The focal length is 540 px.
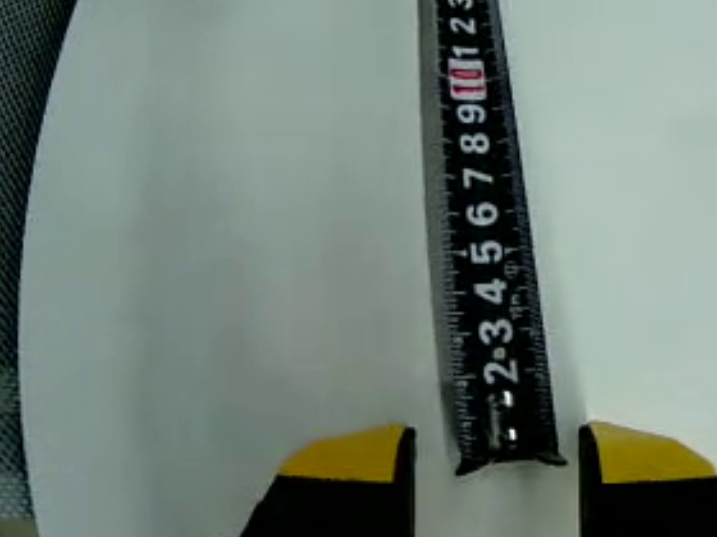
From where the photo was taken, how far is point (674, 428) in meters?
0.123

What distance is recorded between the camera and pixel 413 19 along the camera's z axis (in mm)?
165

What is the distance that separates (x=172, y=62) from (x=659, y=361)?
0.629 ft

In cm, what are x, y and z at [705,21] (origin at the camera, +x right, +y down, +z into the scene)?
(11.2, -8.0, 13.8)

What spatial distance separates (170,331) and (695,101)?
0.179 meters

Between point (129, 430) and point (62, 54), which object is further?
point (62, 54)

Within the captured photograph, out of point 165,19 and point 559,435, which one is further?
point 165,19

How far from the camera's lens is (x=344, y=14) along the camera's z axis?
0.564 feet

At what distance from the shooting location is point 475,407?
12.4 cm

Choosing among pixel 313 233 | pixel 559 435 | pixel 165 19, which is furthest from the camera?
pixel 165 19

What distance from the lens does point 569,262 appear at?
0.455ft

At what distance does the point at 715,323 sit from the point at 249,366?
13.2 centimetres

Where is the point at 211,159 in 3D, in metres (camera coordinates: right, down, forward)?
(-0.050, -0.034, 0.174)

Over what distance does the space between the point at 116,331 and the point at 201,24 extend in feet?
0.378

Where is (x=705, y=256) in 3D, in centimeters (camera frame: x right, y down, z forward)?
(9.5, 0.0, 12.8)

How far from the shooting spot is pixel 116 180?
183 mm

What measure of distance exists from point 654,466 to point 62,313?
189 mm

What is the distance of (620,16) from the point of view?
14.6 centimetres

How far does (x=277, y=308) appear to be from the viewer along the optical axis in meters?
0.158

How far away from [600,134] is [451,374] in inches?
3.19

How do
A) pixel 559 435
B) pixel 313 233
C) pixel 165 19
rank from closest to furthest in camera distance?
1. pixel 559 435
2. pixel 313 233
3. pixel 165 19

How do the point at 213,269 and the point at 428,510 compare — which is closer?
the point at 428,510

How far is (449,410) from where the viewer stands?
0.140m
